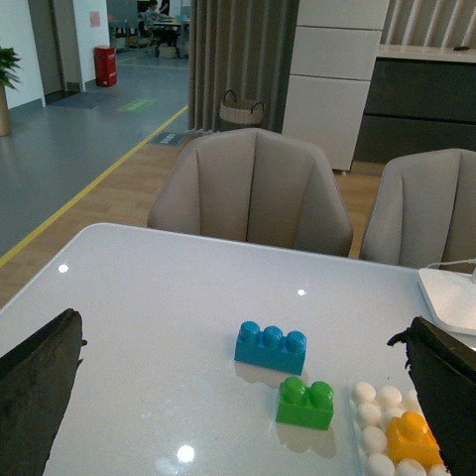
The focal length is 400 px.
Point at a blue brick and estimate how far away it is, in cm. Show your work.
Position in the image: (269, 349)
Opposite edges: (237, 339), (304, 355)
Size in pixels = sqrt((304 - 237)**2 + (355 - 339)**2) = 69 px
Real size ~ 9.2 cm
Depth = focal length * real size / size in pixels = 400 * 9.2 / 69 = 53.3 cm
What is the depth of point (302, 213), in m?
0.916
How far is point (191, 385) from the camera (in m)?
0.534
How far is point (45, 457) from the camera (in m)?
0.085
